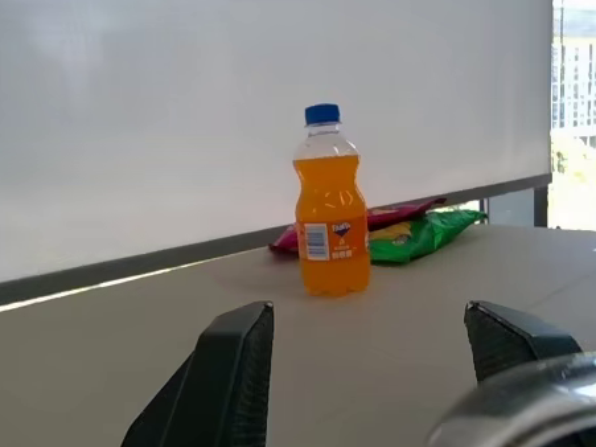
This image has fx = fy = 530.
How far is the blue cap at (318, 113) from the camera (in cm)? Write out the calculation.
Real span ≈ 2.7 cm
Edge pixels: (305, 116), (338, 111)
Apparent span = √((338 − 305)² + (116 − 111)²) = 33 px
Depth = focal length × real span / apparent span = 530 × 2.7 / 33 = 43.4 cm
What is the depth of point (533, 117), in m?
1.220
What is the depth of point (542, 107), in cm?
123.6
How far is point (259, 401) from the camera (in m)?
0.081
